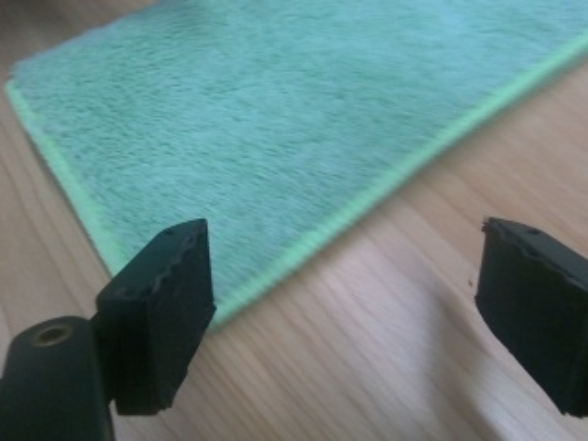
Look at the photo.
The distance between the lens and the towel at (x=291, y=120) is 14.9 centimetres.
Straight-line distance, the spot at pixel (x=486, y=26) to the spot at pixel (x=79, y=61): 17.2 centimetres.
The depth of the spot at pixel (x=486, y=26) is 16.4 centimetres.
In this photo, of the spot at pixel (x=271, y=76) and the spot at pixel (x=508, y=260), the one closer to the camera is the spot at pixel (x=508, y=260).
